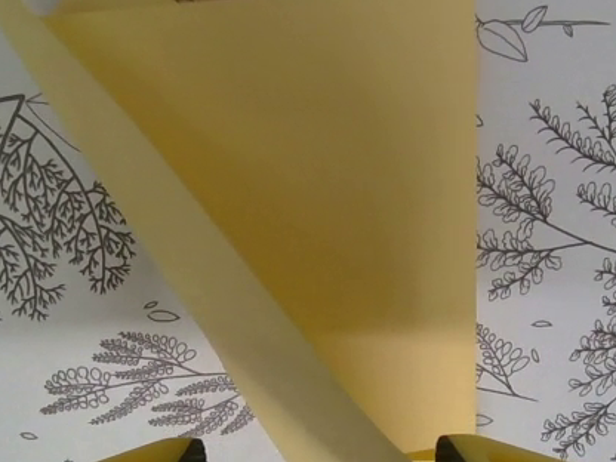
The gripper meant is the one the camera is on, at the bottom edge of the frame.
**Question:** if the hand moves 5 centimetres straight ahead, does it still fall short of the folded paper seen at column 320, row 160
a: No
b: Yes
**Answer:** a

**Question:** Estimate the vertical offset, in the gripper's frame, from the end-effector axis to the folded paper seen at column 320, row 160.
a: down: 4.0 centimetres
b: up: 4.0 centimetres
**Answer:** b

